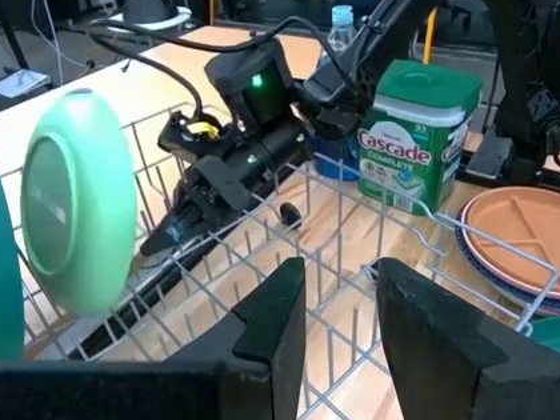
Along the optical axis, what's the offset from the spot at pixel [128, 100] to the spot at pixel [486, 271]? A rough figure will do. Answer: -0.61 m
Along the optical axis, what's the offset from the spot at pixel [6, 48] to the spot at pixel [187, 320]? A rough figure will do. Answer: -3.27 m
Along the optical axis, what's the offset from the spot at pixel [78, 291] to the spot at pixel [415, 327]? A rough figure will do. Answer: -0.37 m
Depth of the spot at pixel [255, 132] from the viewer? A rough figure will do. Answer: 0.45 m
